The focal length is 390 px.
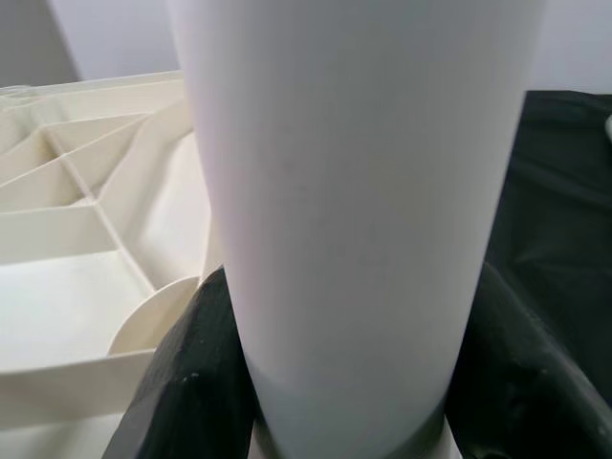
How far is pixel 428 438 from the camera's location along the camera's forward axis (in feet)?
0.21

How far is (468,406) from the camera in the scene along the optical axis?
6.0cm

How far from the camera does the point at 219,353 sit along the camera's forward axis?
0.187 feet

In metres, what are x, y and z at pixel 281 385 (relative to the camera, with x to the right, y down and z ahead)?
(-0.003, 0.023, 0.056)

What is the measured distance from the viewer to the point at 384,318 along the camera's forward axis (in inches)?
1.99

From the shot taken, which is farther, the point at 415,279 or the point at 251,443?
the point at 251,443

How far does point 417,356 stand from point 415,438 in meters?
0.02

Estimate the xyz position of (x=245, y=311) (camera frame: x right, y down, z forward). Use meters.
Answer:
(-0.008, 0.012, 0.054)

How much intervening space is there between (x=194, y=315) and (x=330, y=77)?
0.04 meters

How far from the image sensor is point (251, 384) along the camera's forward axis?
0.204 ft

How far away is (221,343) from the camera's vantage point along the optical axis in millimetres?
58

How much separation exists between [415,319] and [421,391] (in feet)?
0.04

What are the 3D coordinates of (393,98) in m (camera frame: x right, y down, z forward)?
(0.009, -0.013, 0.040)

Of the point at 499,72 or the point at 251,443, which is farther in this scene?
the point at 251,443

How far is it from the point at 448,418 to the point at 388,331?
0.087 feet

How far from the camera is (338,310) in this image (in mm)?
50

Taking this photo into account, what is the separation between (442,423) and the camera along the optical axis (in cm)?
6.5

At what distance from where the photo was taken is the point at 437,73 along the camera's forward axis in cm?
3.9

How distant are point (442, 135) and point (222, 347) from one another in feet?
0.14
